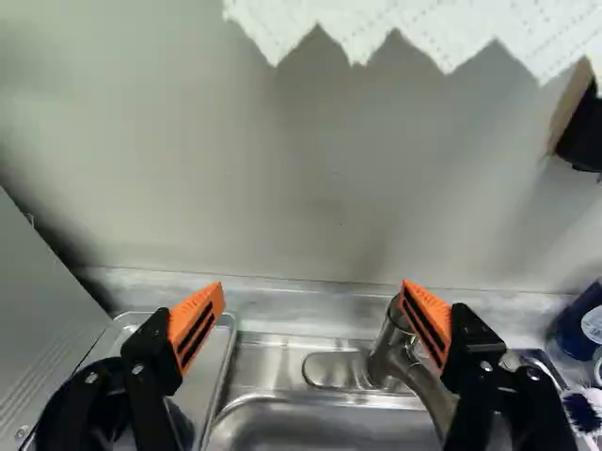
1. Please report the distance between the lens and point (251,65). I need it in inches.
Approximately 9 in
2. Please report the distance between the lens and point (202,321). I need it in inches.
Approximately 6 in
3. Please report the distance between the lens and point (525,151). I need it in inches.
Approximately 10 in
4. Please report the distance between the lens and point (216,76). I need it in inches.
Approximately 9 in
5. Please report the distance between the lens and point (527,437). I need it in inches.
Approximately 3 in
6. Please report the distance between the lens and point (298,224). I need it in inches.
Approximately 13 in
